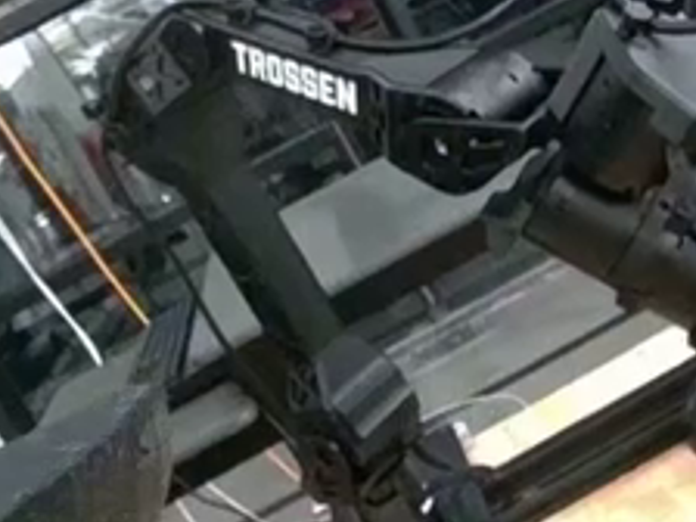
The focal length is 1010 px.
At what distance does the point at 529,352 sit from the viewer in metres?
3.223

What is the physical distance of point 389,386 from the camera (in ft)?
2.351

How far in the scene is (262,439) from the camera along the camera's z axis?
111.7cm

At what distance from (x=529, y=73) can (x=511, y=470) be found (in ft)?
1.226

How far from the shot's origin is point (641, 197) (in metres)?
0.479

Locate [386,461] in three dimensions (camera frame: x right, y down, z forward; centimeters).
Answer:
(3.0, 14.3, 72.3)

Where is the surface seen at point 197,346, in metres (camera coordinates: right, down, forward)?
(-0.189, 0.109, 1.327)

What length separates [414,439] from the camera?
2.409 feet

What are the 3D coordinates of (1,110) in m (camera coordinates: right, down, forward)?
(-1.192, -0.528, 3.642)

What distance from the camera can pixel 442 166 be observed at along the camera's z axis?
1.728 ft

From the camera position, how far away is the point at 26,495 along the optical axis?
80 millimetres

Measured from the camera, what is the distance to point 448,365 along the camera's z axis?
11.416ft

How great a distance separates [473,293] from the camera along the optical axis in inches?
154.35

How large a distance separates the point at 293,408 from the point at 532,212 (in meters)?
0.289

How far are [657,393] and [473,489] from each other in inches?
6.43
